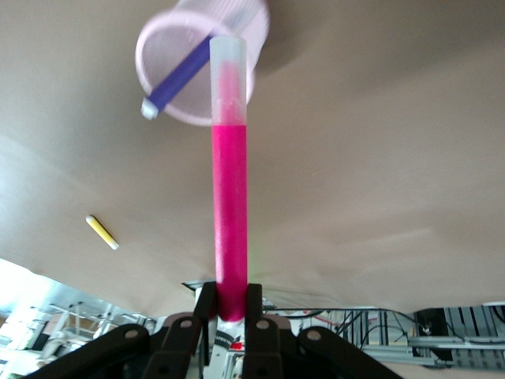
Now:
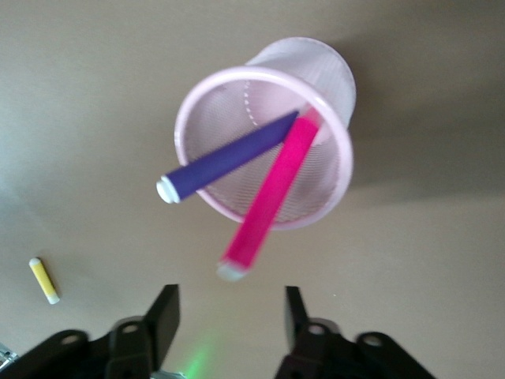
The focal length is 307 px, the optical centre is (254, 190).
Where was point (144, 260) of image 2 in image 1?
[167, 190]
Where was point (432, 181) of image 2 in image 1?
[348, 57]
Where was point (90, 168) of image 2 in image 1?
[102, 128]
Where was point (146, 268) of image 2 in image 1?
[172, 197]
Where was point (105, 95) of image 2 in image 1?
[90, 65]
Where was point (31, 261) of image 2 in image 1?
[87, 219]
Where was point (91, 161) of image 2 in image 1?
[100, 122]
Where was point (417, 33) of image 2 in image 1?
out of view
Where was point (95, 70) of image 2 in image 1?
[76, 47]
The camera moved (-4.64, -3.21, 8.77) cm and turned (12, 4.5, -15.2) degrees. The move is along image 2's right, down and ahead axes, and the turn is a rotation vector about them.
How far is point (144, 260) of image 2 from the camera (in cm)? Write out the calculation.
Same point in image 1: (167, 190)
Lens distortion: small
Corrected for the turn = (167, 190) rotated by (-12, -4.5, 15.2) degrees = (134, 228)
Shift in y = 228 - 260 = -32 px
Pixels from centre = 228 - 190 = 38 px
Depth = (focal length × move down - pixels from centre × move ahead) / shift = (307 × (-3.21) - 38 × 8.77) / (-32) = (-985.47 - 333.26) / (-32) = -1318.73 / (-32) = 41.2 cm
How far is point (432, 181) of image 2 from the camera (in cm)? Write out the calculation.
Same point in image 1: (348, 57)
Lens distortion: small
Corrected for the turn = (348, 57) rotated by (-12, -4.5, 15.2) degrees = (339, 153)
Shift in x = 339 - 432 = -93 px
Pixels from centre = 339 - 254 = 85 px
Depth = (focal length × move right - pixels from centre × move ahead) / shift = (307 × (-4.64) - 85 × 8.77) / (-93) = (-1424.48 - 745.45) / (-93) = -2169.93 / (-93) = 23.3 cm
